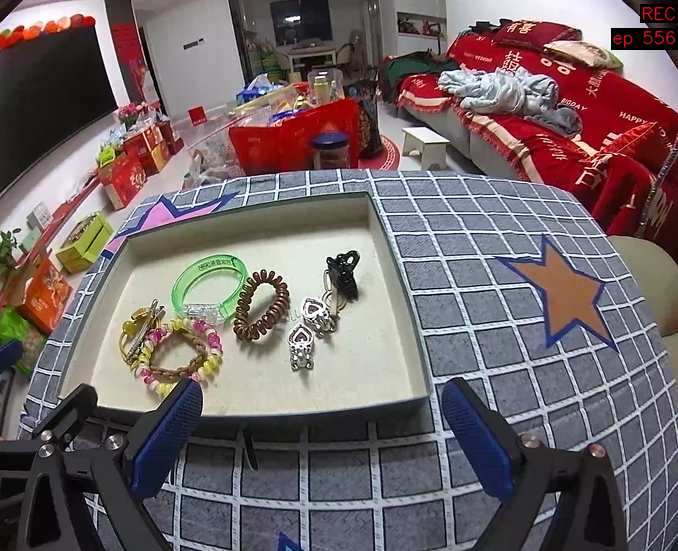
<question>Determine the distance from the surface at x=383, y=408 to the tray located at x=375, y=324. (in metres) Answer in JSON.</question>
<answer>{"value_m": 0.078}</answer>
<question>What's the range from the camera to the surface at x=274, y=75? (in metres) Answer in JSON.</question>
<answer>{"value_m": 4.458}</answer>
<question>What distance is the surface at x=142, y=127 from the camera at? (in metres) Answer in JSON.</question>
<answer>{"value_m": 1.799}</answer>
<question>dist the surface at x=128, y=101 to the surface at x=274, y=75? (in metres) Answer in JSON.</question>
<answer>{"value_m": 3.280}</answer>
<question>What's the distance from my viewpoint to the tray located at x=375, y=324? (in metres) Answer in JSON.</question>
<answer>{"value_m": 0.211}</answer>
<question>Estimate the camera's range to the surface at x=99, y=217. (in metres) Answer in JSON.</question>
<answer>{"value_m": 1.300}</answer>
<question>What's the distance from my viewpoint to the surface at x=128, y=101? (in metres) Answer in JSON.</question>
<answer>{"value_m": 2.039}</answer>
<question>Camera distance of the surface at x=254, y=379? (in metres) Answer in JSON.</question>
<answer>{"value_m": 0.183}</answer>
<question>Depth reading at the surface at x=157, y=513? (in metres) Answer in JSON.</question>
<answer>{"value_m": 0.109}</answer>
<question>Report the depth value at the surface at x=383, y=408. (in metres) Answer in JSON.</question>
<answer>{"value_m": 0.142}</answer>
